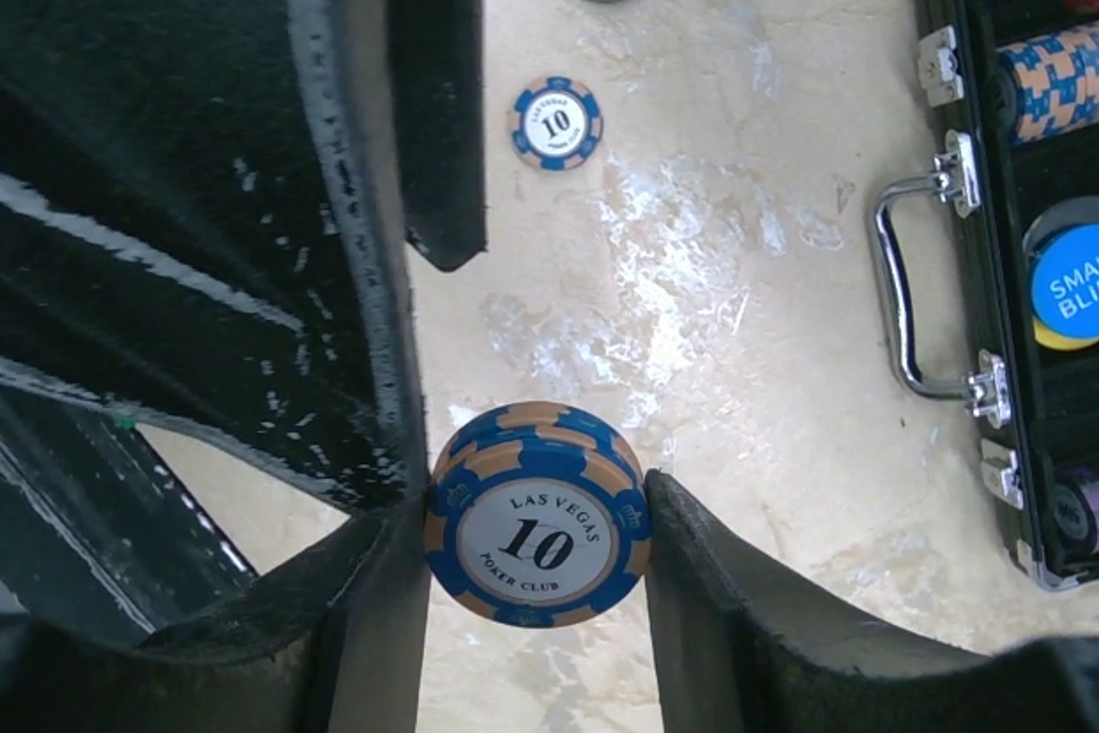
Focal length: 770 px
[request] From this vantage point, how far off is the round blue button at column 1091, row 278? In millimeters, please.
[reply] 330 millimeters
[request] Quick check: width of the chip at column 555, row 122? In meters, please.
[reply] 0.040 meters
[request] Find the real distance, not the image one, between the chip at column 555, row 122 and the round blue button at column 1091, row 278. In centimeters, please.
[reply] 24.3 centimeters
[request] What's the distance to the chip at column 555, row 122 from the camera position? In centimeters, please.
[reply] 34.0 centimeters
